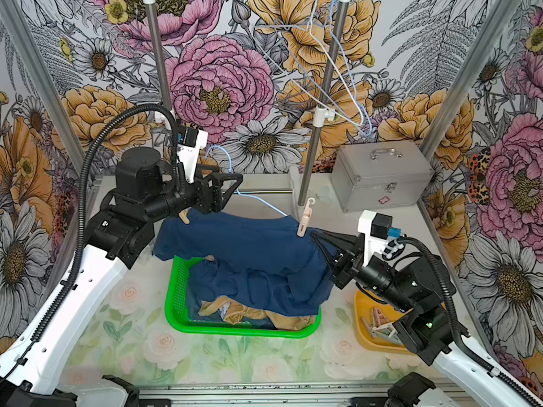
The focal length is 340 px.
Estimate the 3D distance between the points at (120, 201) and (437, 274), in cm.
44.7
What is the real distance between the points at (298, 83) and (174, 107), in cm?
38.4
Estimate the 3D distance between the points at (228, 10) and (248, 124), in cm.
34.9
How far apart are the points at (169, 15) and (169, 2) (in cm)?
2.9
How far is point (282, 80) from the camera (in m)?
0.982
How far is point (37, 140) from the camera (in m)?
0.973
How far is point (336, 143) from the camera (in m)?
1.174
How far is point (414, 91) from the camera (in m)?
1.025
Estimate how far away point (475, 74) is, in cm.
94.3
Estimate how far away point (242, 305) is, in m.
0.800
